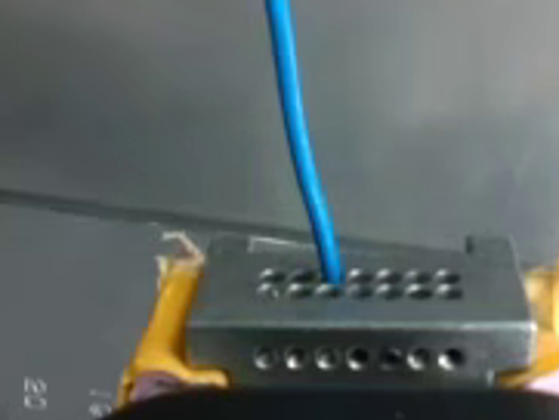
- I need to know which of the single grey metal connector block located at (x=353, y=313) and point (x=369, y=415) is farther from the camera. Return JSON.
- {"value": "single grey metal connector block located at (x=353, y=313)"}
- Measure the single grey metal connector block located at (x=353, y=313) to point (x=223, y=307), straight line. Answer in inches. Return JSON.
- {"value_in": 0.7}
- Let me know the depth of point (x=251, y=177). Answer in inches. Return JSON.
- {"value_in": 9.3}
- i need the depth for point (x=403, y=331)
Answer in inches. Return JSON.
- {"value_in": 4.5}
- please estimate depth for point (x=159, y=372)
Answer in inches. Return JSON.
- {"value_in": 4.8}
